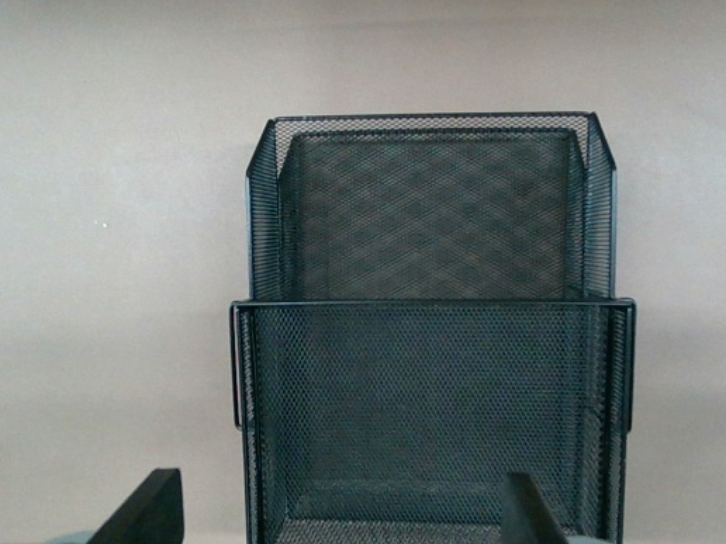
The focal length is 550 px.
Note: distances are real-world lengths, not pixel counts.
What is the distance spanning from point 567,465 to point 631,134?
0.289 meters

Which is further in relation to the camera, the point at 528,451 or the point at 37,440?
the point at 37,440

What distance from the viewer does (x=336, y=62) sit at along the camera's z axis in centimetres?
48.7

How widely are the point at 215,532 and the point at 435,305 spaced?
35.0cm

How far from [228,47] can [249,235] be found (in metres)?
0.222

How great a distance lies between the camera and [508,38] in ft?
1.538

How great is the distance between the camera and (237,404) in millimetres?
373

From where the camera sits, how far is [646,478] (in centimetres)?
47.6

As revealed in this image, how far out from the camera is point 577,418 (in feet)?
1.412

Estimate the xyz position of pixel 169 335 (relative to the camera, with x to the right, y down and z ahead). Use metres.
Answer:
(-0.183, 0.060, 0.520)

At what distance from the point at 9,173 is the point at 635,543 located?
68.1cm

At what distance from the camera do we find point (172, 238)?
20.23 inches

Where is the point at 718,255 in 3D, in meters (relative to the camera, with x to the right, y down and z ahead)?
(0.308, -0.015, 0.458)

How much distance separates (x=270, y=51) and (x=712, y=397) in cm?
50.0

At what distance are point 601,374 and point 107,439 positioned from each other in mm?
456

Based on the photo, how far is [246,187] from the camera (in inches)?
14.57

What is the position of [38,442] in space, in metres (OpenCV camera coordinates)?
(-0.321, 0.169, 0.542)

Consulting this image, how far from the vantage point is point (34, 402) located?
54.0cm

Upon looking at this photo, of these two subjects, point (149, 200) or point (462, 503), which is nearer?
point (462, 503)

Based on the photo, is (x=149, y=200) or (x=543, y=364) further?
(x=149, y=200)

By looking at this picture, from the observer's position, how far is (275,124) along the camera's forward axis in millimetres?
422
